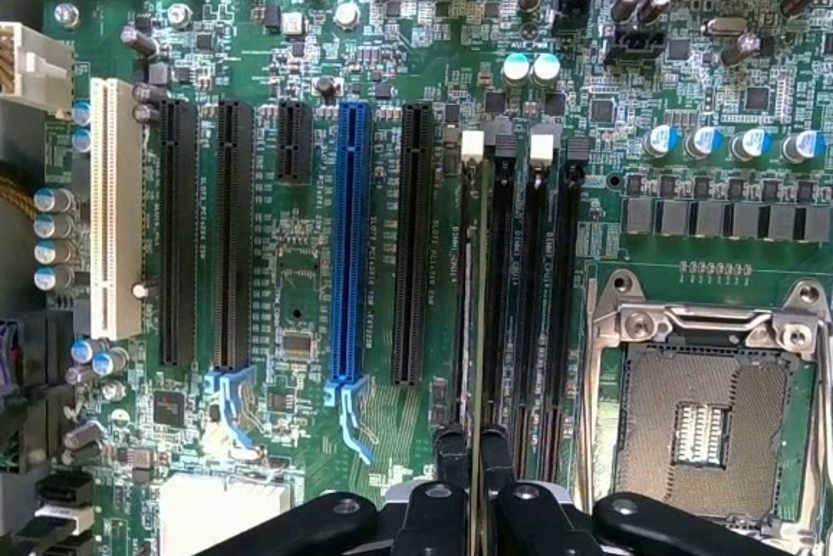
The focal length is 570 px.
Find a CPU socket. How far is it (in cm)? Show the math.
Position in the image: (697, 421)
Edges: (582, 404), (832, 419)
Apparent size = sqrt((832 - 582)^2 + (419 - 404)^2) = 250 px
Actual size ≈ 7.6 cm
Distance = focal length * actual size / apparent size = 570 * 7.6 / 250 = 17.3 cm
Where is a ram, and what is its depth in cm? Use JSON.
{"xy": [473, 308], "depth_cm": 18.6}
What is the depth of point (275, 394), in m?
0.20
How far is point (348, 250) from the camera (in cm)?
18.5
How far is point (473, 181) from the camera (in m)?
0.18
